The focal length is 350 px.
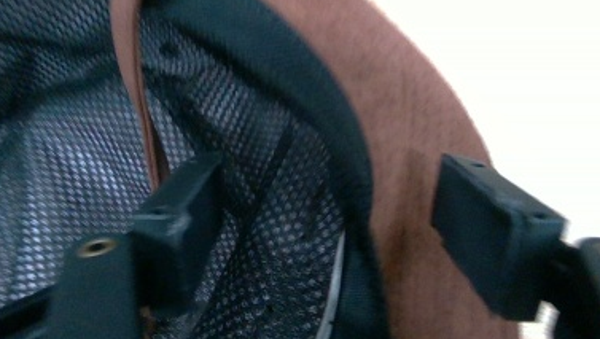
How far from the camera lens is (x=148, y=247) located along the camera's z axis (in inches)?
2.75

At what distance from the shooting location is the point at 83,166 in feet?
0.533

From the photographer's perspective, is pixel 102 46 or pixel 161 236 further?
pixel 102 46

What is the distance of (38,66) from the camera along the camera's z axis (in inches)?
6.59

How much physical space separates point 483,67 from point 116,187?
196 mm

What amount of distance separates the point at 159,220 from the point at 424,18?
0.607ft

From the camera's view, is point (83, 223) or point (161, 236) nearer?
point (161, 236)

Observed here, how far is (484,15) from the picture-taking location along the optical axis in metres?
0.197

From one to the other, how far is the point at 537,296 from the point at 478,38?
161mm

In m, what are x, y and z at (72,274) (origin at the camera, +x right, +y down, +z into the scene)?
(-0.040, 0.018, 0.060)

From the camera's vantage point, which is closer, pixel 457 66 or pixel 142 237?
pixel 142 237

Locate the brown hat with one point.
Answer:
[425, 129]

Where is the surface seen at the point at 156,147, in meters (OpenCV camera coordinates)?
(-0.066, -0.010, 0.157)

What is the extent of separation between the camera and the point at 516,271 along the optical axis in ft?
0.239

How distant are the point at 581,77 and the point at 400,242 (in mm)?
148

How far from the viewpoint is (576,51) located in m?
0.191

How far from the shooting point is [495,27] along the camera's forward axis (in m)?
0.195

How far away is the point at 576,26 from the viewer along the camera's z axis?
0.197 metres
